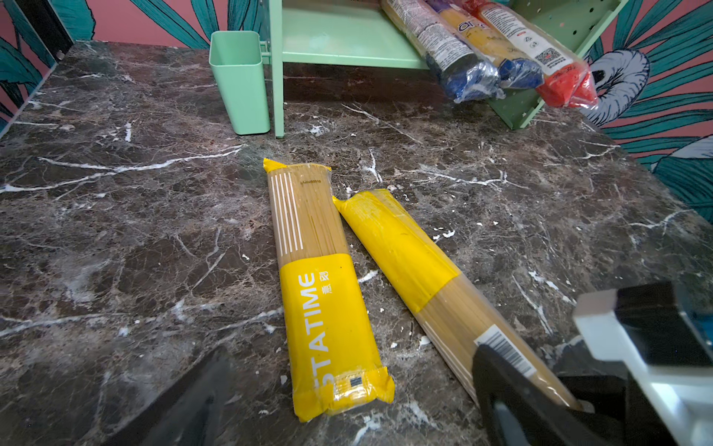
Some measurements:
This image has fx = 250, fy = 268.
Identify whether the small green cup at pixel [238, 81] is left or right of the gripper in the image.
Left.
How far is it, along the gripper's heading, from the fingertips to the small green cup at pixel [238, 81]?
292 millimetres.
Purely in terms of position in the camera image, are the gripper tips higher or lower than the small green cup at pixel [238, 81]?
Lower.
